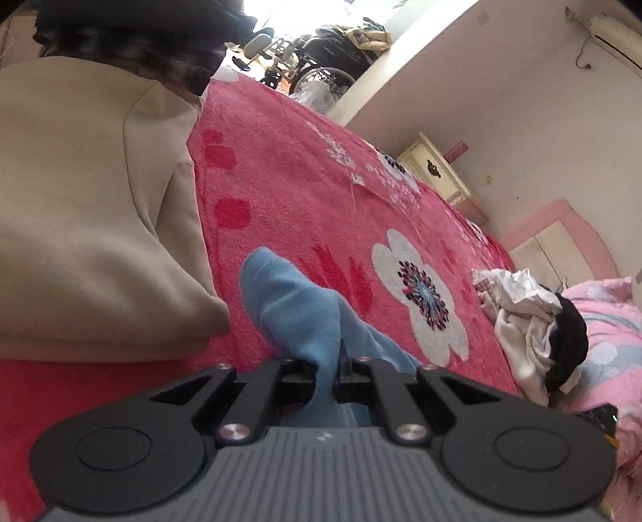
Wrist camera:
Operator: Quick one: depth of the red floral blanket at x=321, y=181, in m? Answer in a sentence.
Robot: The red floral blanket at x=321, y=181 is at a depth of 0.446 m.
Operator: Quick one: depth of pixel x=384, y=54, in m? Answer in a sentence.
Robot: Pixel x=384, y=54 is at a depth of 1.520 m.
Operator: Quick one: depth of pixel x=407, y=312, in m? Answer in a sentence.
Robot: Pixel x=407, y=312 is at a depth of 0.401 m.
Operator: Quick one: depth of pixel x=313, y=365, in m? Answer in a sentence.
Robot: Pixel x=313, y=365 is at a depth of 0.107 m.
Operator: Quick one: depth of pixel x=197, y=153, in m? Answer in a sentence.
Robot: Pixel x=197, y=153 is at a depth of 0.286 m.
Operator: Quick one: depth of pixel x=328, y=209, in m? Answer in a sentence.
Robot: Pixel x=328, y=209 is at a depth of 0.411 m.
